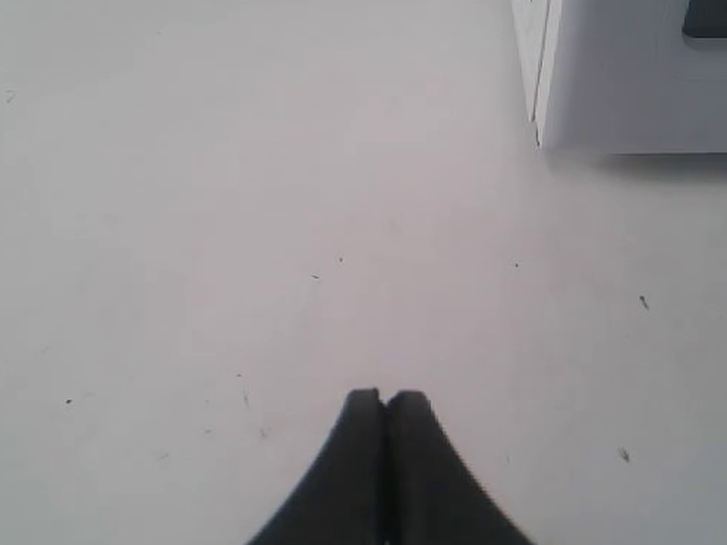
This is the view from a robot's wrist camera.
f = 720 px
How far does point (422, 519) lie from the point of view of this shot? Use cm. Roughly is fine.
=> 8
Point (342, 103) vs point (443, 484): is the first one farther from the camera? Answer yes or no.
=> Yes
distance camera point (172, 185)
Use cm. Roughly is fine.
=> 39
